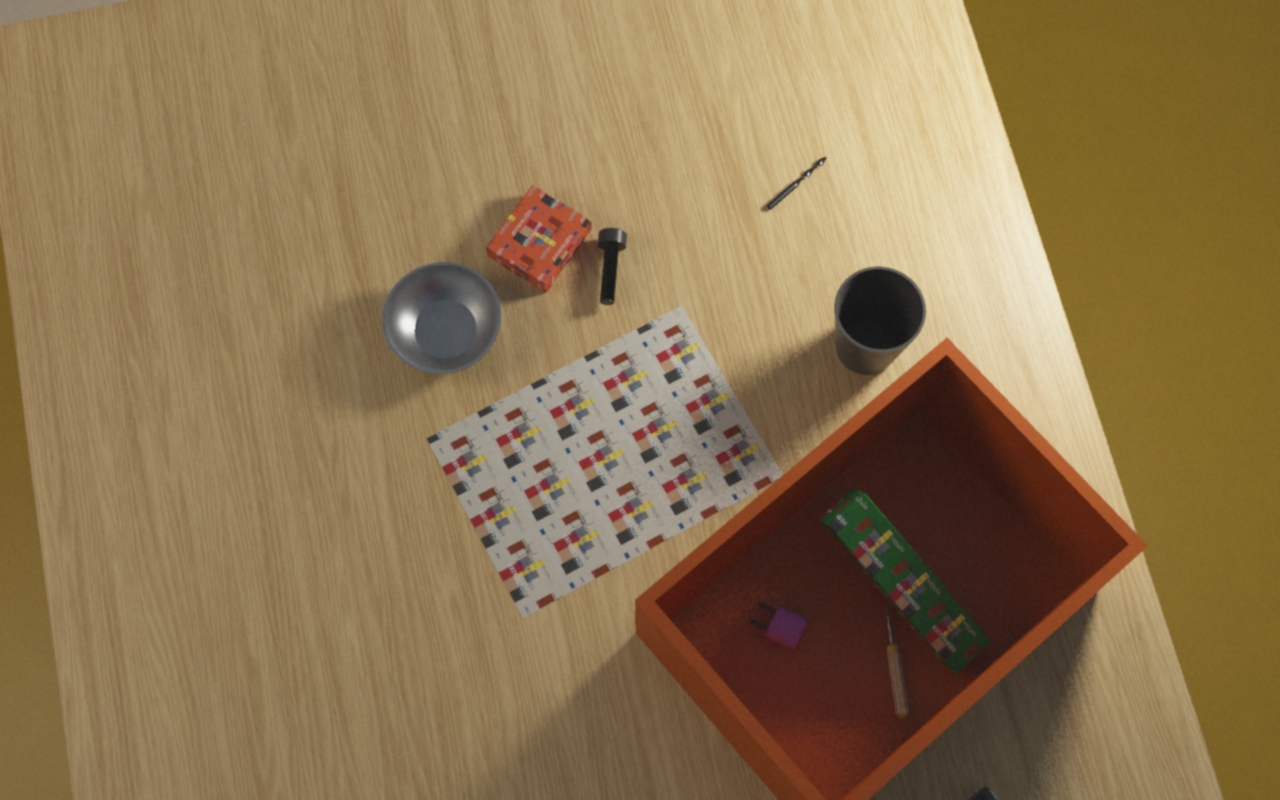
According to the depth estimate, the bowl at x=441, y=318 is 5.8ft from the camera.
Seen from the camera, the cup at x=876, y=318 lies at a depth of 5.7ft.
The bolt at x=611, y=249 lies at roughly 5.8ft from the camera.
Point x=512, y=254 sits 5.7ft from the camera.
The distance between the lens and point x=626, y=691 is 5.4ft.
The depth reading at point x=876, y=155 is 6.0ft.
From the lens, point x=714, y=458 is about 5.6ft away.
